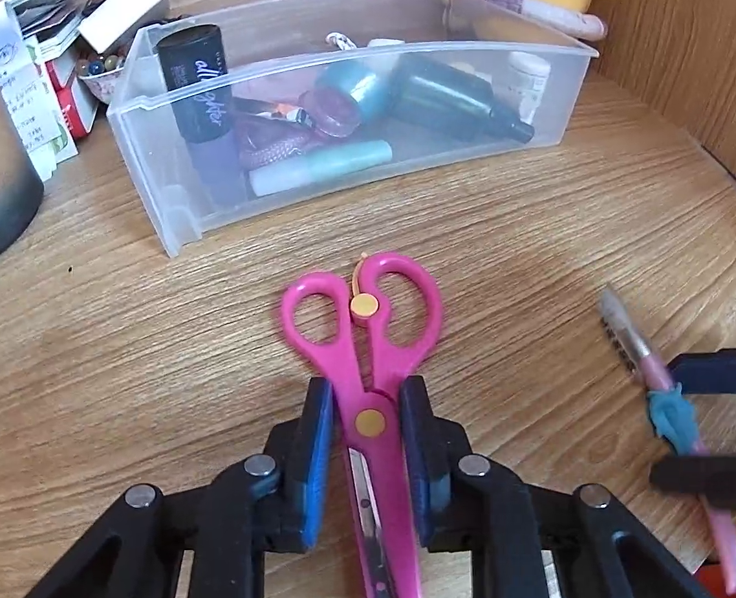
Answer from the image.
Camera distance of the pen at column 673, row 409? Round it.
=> Close to 11 cm.
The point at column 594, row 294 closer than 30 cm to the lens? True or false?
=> true
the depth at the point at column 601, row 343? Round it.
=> Maybe 14 cm.
